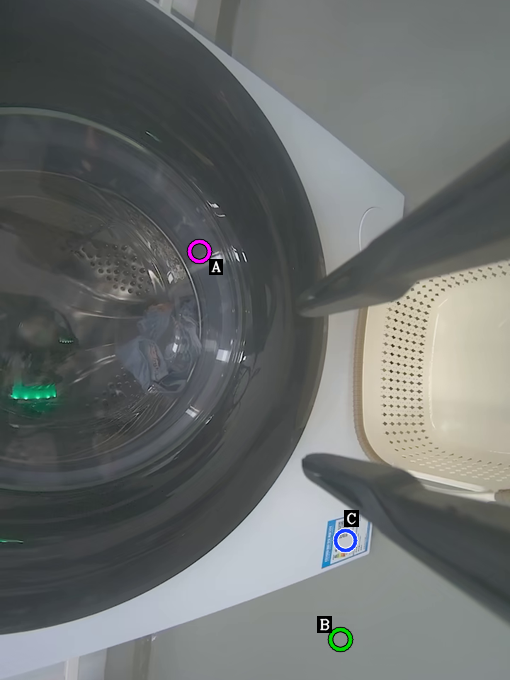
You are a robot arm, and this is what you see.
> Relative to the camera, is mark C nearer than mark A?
no
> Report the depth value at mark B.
51.6 centimetres
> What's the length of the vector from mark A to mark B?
63.7 centimetres
